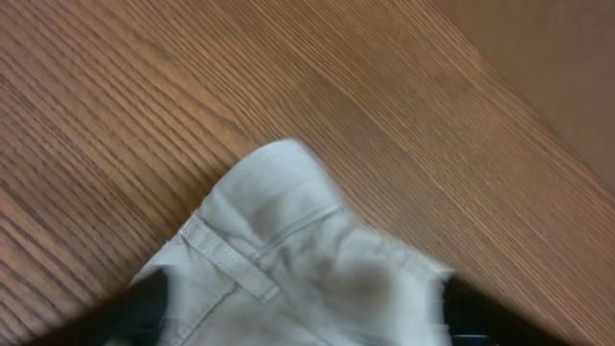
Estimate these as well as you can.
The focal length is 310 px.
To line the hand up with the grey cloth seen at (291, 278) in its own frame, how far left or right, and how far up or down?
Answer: left by 0.4 in / down by 2.9 in
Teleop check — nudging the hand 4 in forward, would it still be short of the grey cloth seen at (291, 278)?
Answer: no
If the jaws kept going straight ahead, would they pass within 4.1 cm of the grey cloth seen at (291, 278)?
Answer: no
